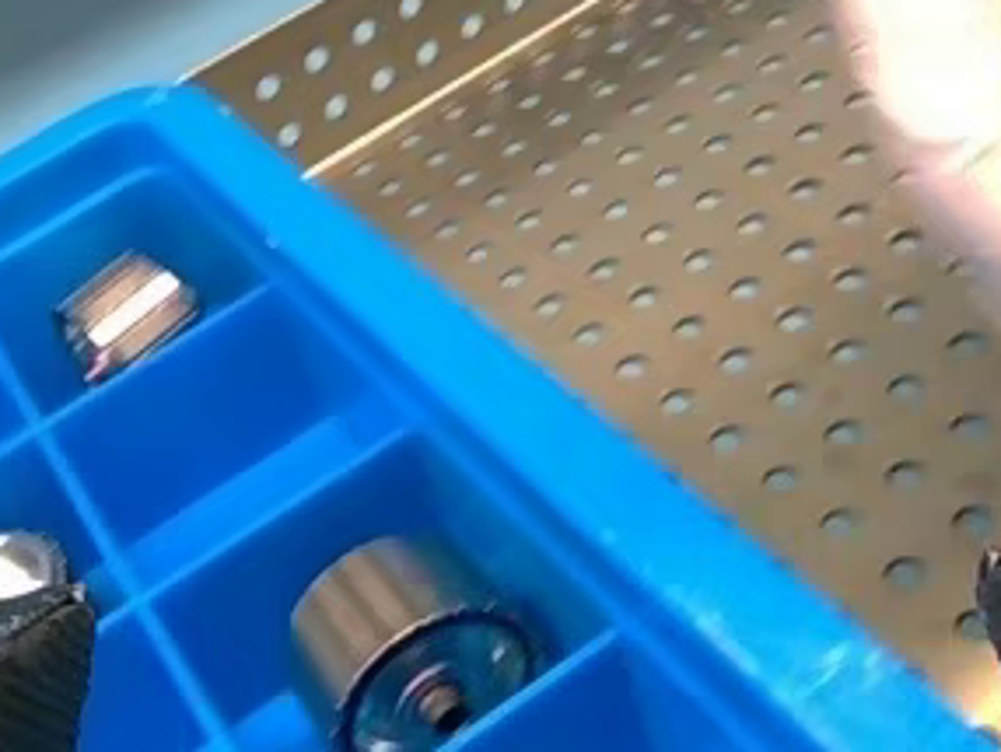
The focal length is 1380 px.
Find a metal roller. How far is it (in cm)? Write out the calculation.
Position in the image: (407, 641)
Opposite edges: (317, 702), (484, 586)
Size in pixels = sqrt((484 - 317)**2 + (702 - 586)**2) = 203 px
Physical size ~ 2.9 cm
Depth = focal length * physical size / size in pixels = 1380 * 2.9 / 203 = 19.7 cm
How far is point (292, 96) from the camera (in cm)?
36.5
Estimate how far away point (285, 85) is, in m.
0.362
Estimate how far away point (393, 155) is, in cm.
36.9
